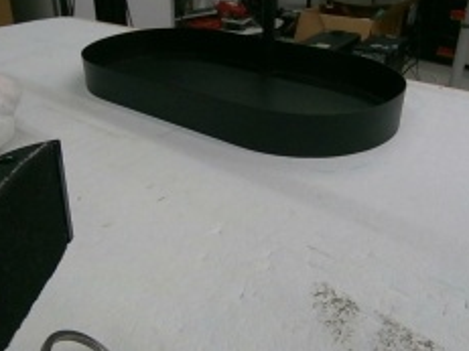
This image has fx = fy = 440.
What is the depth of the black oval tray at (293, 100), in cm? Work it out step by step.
True span ≈ 24.9 cm
Edges: (84, 65), (398, 118)
Span in pixels = √((398 - 84)² + (118 - 65)²) = 318 px
Distance from the camera = focal length · true span / span in pixels = 440 · 24.9 / 318 = 34.5 cm
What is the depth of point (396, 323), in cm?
16.0
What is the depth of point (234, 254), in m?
0.196
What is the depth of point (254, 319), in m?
0.163
